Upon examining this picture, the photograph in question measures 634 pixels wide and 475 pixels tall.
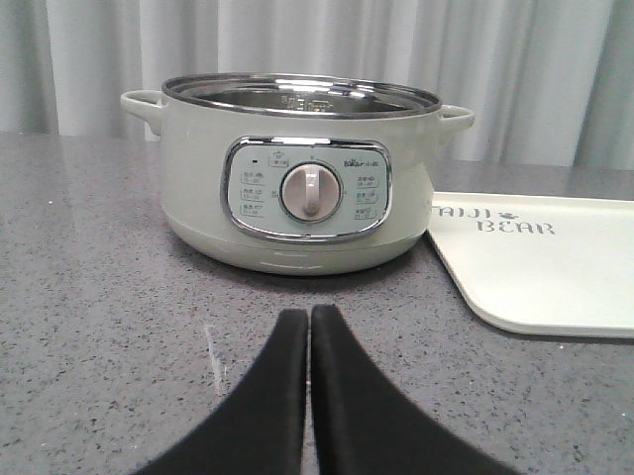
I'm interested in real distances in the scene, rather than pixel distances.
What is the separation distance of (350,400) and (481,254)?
1.251 feet

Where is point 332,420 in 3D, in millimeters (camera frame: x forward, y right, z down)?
(75, 4, 31)

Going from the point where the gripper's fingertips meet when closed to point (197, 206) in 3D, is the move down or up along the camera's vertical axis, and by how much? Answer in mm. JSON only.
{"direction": "up", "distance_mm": 38}

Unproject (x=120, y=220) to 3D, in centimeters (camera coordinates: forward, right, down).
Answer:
(47.7, -17.8, 0.3)

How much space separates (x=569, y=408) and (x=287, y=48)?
641 mm

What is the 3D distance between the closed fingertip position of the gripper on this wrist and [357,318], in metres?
0.226

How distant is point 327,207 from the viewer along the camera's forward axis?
327 mm

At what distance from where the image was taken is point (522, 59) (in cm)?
75.4

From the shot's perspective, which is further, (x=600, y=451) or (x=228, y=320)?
(x=228, y=320)

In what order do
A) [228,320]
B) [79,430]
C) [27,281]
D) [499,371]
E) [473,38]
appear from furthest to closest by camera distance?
1. [473,38]
2. [27,281]
3. [228,320]
4. [499,371]
5. [79,430]

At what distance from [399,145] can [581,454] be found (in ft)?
0.681

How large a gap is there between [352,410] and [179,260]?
347mm

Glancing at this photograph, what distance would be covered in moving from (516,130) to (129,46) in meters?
0.626

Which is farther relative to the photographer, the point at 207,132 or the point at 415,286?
the point at 415,286

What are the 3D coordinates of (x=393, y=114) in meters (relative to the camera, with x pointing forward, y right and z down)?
(0.335, 0.060, -0.070)

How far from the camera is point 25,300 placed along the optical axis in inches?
13.36

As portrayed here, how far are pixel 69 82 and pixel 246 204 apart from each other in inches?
22.36

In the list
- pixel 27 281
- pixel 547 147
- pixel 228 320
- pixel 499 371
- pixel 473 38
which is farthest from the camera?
pixel 547 147

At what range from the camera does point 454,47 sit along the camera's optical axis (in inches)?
29.54

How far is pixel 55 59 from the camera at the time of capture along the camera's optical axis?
2.423 feet

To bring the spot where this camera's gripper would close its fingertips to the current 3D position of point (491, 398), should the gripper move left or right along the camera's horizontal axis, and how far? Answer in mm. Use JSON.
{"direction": "right", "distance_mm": 103}

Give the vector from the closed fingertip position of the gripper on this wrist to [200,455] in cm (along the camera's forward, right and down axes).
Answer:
(-5.8, -1.3, 0.0)

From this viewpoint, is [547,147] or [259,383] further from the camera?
[547,147]

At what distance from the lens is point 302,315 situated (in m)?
0.115

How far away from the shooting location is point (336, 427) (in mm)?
72

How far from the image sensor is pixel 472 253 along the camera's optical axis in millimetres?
431

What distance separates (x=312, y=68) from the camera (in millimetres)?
747
